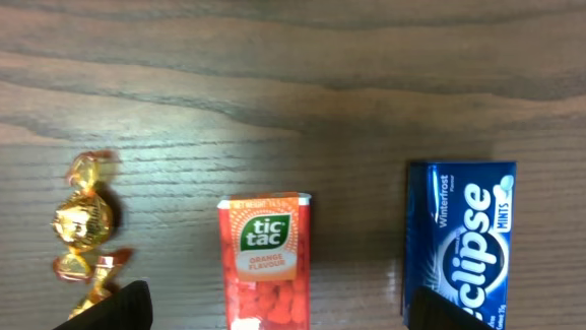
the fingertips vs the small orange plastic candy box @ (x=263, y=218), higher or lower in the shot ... lower
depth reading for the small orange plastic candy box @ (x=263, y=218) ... 14 centimetres
